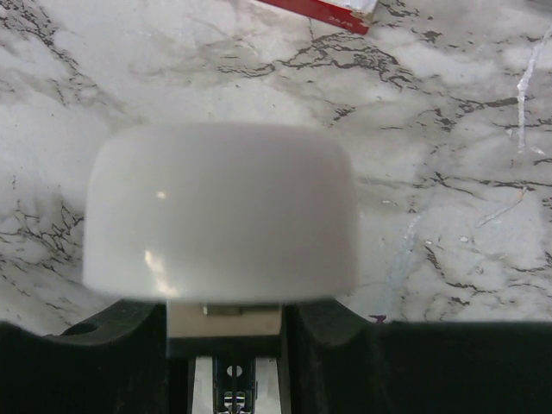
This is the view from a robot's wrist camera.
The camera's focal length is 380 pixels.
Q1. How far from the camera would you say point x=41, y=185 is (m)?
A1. 0.16 m

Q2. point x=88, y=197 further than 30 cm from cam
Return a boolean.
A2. false

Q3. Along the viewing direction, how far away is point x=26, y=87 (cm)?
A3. 15 cm

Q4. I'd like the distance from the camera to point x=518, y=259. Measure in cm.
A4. 14 cm

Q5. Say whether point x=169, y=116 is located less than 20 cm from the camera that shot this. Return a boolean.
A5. true

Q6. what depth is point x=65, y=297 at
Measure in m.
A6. 0.18 m

